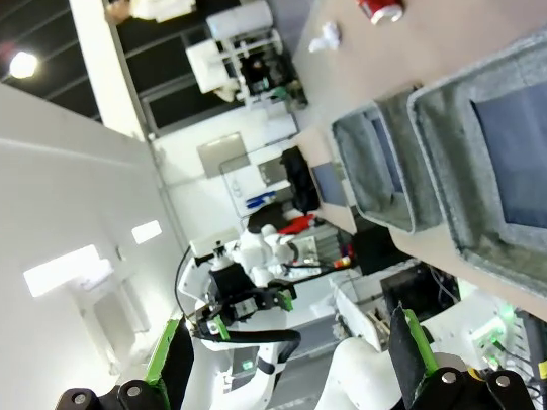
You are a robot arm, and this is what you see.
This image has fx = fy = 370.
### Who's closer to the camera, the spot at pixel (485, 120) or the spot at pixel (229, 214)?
The spot at pixel (485, 120).

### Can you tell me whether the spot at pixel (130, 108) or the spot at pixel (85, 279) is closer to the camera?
The spot at pixel (85, 279).

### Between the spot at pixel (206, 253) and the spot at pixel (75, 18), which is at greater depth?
The spot at pixel (75, 18).

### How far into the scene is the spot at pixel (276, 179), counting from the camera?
6.01 m.

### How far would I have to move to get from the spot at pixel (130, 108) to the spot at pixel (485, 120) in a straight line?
5.92 m.

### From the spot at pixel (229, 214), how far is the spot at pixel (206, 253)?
5.56 m.

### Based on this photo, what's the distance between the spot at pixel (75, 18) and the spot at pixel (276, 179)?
4.48 m.

